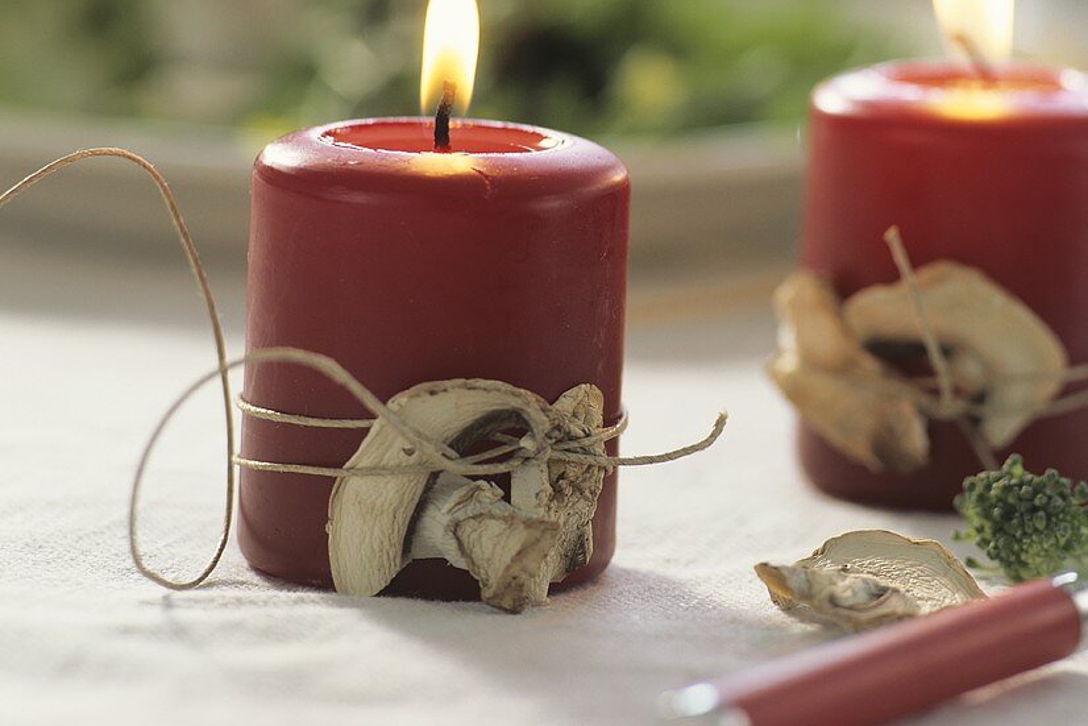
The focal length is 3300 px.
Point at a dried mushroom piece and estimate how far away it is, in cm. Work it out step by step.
Location: (466, 505)
Edge pixels: (328, 531), (599, 452)
Size in pixels = √((599 − 328)² + (531 − 452)²) = 282 px
Real size ≈ 4.3 cm
Distance = focal length × real size ÷ size in pixels = 3300 × 4.3 ÷ 282 = 50.3 cm
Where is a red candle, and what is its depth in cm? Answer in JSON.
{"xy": [989, 208], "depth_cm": 56.6}
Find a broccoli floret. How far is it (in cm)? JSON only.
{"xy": [1030, 519], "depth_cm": 52.4}
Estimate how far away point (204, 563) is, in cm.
51.6
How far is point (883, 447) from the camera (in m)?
0.566
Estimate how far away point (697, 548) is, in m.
0.543
